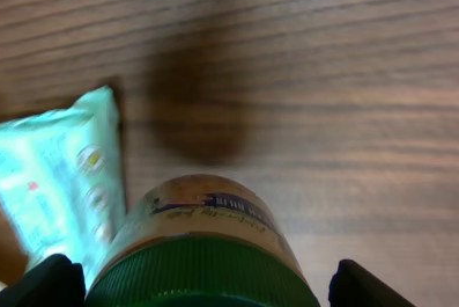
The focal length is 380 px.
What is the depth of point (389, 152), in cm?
19.0
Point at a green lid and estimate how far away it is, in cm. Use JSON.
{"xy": [198, 294], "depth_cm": 7.4}
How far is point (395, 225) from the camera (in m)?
0.205
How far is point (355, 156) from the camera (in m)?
0.193
